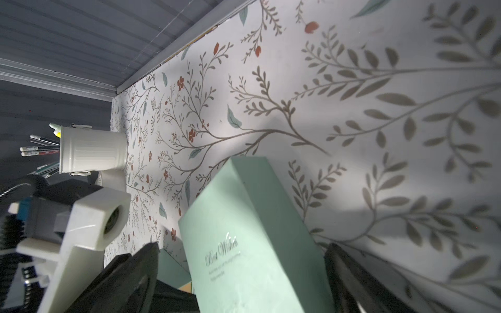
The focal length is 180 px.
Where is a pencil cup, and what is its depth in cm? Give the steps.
Location: (92, 150)
Endpoints: (93, 129), (93, 170)
Size in the image = 170 - 129 = 41 px
True size ≈ 8.6 cm
Distance from the camera = focal length · true size / size in the image = 180 · 8.6 / 41 = 37.8 cm
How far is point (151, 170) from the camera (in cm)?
30.6
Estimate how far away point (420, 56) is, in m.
0.076
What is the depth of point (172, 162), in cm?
25.0
